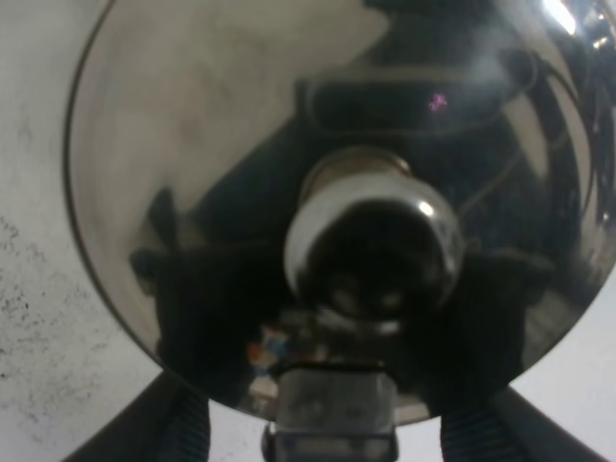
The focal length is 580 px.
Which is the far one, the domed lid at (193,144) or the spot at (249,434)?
The spot at (249,434)
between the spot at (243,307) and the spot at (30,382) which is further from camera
The spot at (30,382)
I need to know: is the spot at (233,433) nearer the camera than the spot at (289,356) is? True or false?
False
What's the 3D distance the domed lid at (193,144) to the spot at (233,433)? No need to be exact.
15cm
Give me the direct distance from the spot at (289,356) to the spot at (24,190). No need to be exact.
12cm
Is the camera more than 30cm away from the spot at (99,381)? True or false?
False
